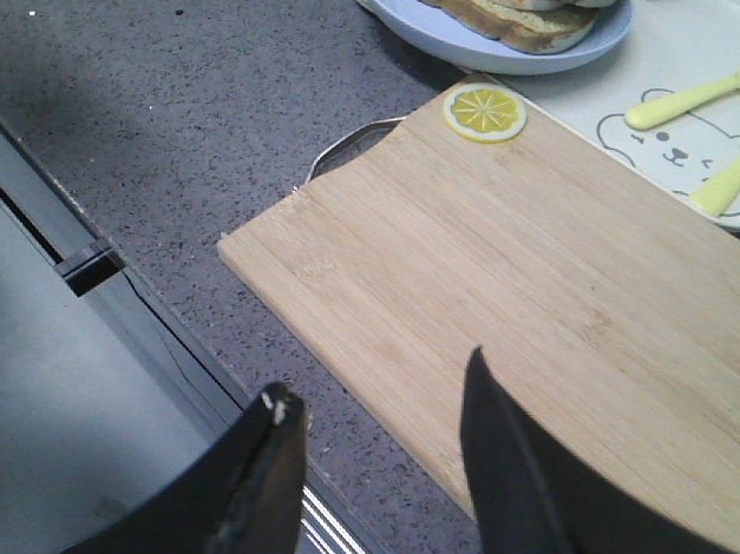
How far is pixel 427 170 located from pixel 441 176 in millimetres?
10

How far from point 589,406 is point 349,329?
12.9 cm

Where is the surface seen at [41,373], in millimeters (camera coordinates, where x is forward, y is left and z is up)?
(1205, 672, -197)

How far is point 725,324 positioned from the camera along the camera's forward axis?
32.8cm

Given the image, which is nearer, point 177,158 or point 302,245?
point 302,245

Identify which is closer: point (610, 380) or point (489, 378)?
point (489, 378)

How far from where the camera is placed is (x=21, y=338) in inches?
48.84

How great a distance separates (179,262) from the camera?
0.351 metres

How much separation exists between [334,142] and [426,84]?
0.313ft

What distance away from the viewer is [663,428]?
29.4cm

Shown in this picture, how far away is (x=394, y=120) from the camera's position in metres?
0.419

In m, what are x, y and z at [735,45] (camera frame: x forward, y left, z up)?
(0.490, -0.308, 0.196)

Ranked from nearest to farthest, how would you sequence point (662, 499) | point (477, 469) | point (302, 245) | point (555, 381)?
point (477, 469), point (662, 499), point (555, 381), point (302, 245)

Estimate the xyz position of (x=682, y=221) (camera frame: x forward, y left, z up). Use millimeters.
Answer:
(367, -196, 35)

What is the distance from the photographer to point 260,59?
17.85 inches

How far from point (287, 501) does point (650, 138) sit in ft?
1.365

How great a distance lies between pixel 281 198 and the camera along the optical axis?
38.1cm

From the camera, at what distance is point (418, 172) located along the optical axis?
0.379m

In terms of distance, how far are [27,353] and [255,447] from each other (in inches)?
52.83

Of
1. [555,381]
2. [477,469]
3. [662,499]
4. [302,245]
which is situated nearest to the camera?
[477,469]

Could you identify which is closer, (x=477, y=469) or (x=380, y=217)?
(x=477, y=469)

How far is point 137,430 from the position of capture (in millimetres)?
1155
